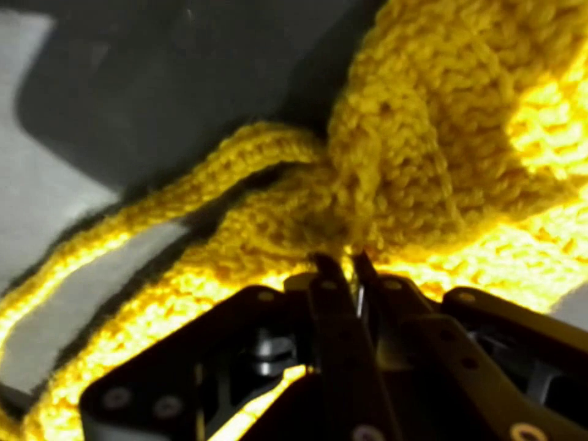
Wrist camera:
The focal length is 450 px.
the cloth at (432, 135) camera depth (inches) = 5.4
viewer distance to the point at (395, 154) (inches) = 5.5
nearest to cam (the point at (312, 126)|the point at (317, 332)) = point at (317, 332)
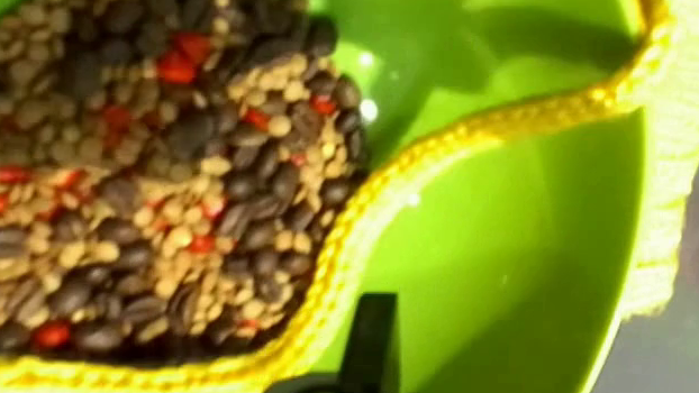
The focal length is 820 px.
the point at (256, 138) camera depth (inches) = 8.6
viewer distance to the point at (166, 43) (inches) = 8.2
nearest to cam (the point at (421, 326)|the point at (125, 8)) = point at (125, 8)
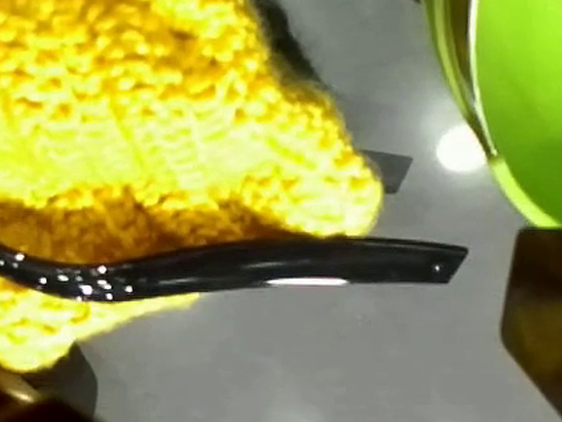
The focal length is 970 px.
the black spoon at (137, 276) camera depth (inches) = 11.2
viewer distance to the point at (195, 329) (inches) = 14.8
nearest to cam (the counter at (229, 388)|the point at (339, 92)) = point at (339, 92)
